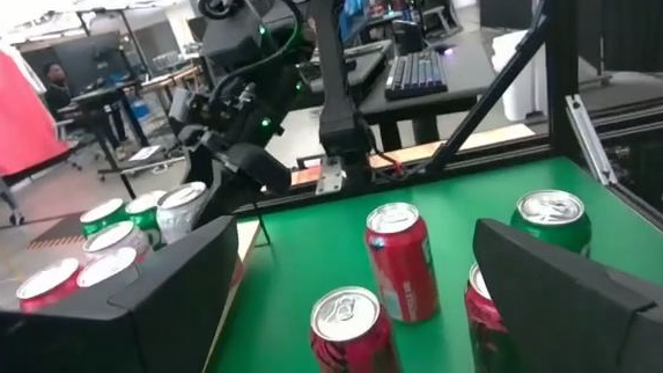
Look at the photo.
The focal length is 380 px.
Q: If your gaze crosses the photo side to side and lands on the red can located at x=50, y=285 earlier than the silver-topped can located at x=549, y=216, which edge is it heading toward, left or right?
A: right
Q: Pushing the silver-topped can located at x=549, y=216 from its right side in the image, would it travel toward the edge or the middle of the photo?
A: the middle
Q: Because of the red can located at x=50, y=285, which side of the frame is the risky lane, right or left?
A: left
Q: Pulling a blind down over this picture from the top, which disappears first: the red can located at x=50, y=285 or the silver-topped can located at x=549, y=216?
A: the silver-topped can
